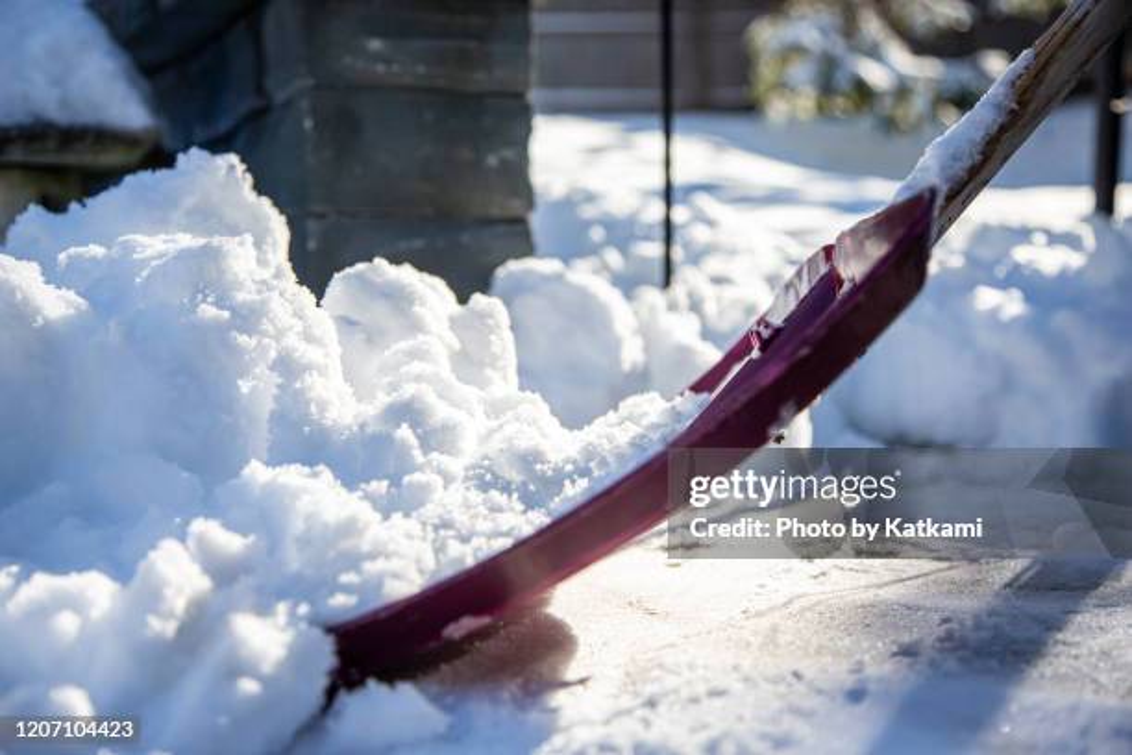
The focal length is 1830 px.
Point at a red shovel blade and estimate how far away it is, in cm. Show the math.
Location: (729, 420)
Edge pixels: (341, 681), (929, 237)
Apparent size = √((929 − 341)² + (681 − 237)²) = 737 px
Real size ≈ 38.0 cm
Depth = focal length × real size / apparent size = 1830 × 38.0 / 737 = 94.4 cm
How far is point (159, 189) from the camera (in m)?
1.21
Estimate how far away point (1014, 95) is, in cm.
107.0
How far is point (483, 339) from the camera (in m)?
1.25
